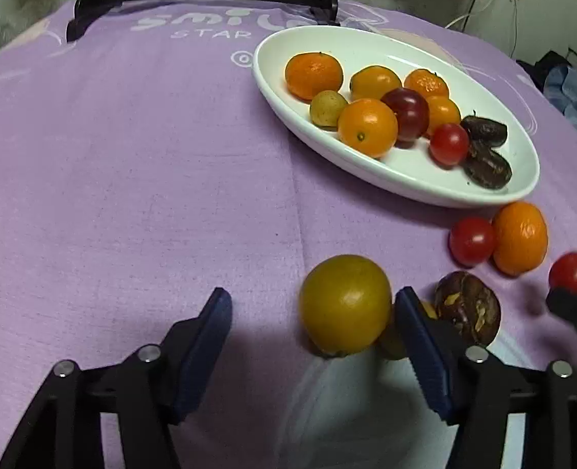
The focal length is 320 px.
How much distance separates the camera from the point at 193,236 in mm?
148

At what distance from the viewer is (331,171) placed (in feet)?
0.618

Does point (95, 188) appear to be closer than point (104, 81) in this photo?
Yes

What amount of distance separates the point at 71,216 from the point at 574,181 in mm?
457

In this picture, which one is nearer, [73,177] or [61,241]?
[61,241]

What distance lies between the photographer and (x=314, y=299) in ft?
0.375

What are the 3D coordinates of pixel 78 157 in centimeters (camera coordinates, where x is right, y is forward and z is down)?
(-13.4, 16.2, -4.5)

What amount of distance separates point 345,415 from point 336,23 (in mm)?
394

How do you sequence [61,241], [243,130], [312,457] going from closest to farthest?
[312,457] → [61,241] → [243,130]

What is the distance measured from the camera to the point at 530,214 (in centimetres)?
14.5

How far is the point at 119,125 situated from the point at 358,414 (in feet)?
0.712

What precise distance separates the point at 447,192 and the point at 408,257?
1.62 inches

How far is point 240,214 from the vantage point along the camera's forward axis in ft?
0.525

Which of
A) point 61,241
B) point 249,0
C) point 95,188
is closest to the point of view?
point 61,241

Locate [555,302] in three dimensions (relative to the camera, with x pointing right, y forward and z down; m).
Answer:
(0.140, 0.119, 0.040)

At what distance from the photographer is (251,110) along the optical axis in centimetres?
21.0

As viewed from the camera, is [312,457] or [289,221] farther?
[289,221]

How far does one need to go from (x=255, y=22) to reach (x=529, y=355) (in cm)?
41.4

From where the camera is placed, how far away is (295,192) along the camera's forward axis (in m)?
0.174

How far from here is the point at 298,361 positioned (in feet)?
0.407

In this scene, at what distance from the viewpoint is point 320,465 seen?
0.099 metres

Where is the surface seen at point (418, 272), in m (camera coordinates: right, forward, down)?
(0.070, 0.158, 0.021)
